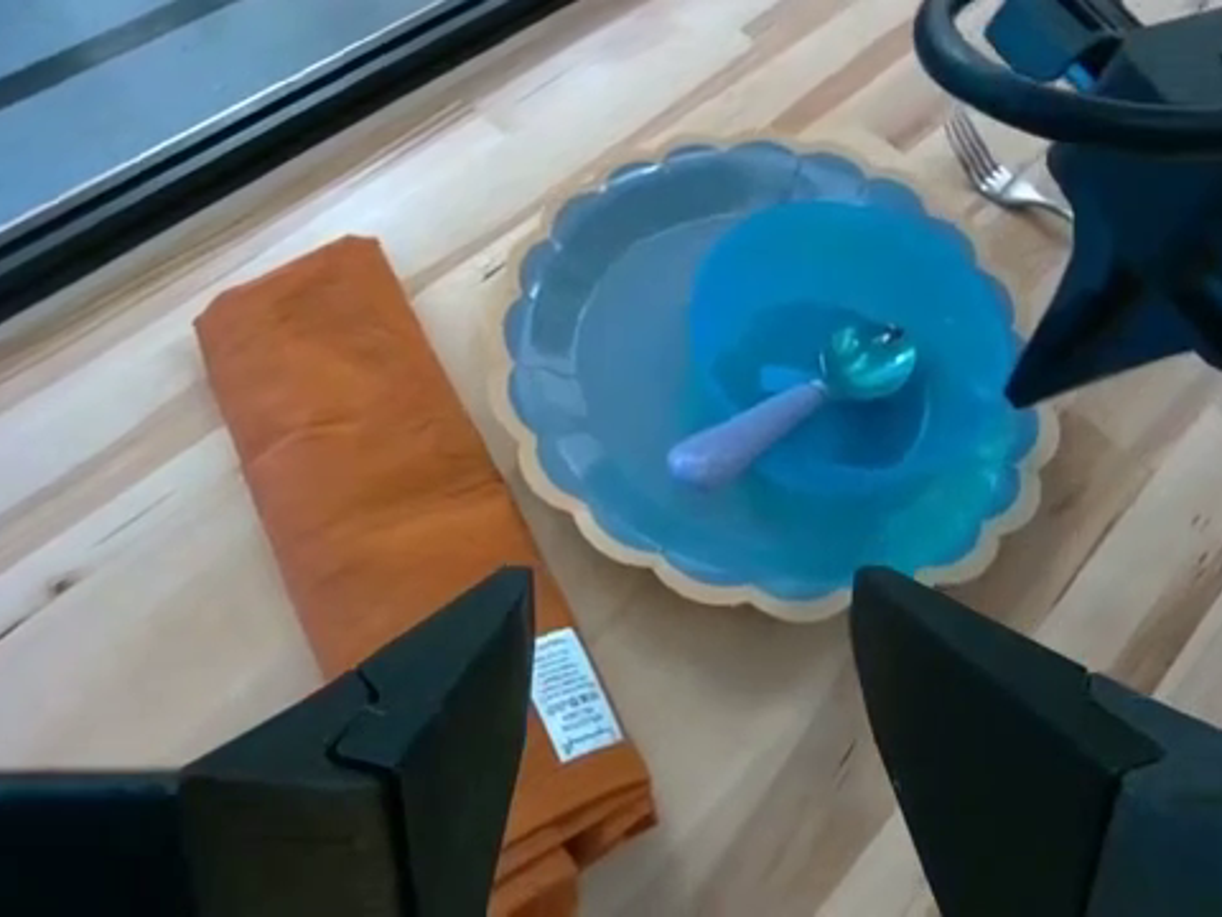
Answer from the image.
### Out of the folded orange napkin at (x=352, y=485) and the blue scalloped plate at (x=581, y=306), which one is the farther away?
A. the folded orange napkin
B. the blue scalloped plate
B

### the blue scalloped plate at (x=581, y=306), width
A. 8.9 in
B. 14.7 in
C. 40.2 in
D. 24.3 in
A

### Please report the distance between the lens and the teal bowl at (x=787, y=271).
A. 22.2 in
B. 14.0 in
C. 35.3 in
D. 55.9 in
B

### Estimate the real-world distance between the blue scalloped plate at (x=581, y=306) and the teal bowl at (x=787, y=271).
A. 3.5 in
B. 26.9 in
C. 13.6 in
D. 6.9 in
A

